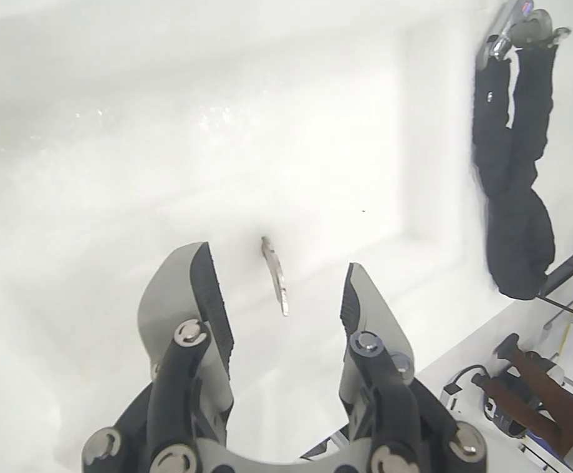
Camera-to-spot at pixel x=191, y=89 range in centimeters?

13.3cm

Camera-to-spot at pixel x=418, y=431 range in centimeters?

6.3cm

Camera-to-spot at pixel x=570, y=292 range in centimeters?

235.5cm

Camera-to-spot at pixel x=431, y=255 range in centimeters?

26.1cm

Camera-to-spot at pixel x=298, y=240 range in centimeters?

17.3cm

